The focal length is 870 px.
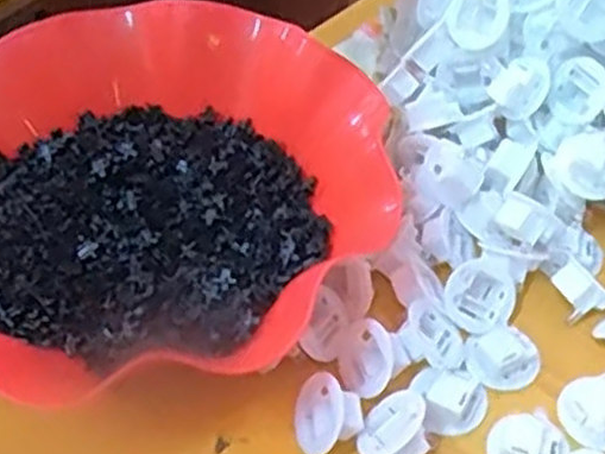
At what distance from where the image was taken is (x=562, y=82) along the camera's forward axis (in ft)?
1.364

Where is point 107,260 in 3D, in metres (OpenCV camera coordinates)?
(-0.087, 0.015, 0.389)

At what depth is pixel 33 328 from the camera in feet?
1.218

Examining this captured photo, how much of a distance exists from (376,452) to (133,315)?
122mm

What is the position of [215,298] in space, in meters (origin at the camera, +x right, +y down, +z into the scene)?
(-0.038, 0.031, 0.378)

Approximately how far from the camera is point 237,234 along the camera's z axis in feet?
1.331

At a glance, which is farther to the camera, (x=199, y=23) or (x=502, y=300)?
(x=199, y=23)

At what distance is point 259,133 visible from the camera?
0.430 meters

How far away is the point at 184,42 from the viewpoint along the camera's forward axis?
434 millimetres

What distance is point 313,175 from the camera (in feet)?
1.360

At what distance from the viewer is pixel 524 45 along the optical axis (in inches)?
16.61

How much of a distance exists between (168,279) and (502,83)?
18.4 cm

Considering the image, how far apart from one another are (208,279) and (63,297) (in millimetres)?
63

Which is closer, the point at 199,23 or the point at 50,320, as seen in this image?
the point at 50,320

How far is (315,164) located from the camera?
1.345 feet

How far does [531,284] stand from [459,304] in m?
0.039

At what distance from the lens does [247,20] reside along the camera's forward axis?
16.62 inches

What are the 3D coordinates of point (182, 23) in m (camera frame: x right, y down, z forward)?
(-0.060, -0.101, 0.432)

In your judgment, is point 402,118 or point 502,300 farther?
point 402,118

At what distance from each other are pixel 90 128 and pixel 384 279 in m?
0.160

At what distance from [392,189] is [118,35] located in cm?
16.8
